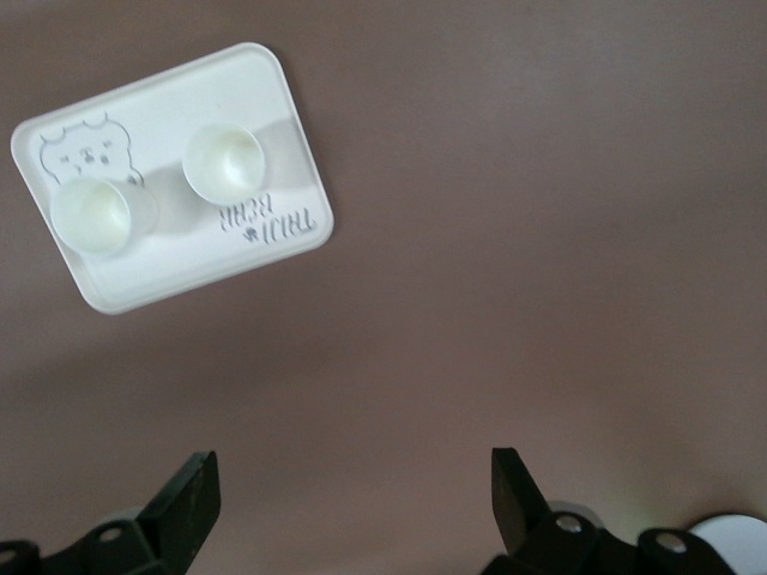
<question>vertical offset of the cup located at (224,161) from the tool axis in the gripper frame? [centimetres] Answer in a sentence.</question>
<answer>In the end effector's frame, the vertical correction needed to align with the cup located at (224,161) is 16.0 cm up.</answer>
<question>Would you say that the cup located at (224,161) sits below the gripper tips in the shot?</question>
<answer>No.</answer>
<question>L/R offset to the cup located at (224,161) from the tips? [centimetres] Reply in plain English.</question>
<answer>Roughly 16.4 cm to the left for the cup located at (224,161).</answer>
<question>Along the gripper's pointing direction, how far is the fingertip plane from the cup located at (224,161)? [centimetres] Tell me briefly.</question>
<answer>36.7 cm in the pointing direction.</answer>
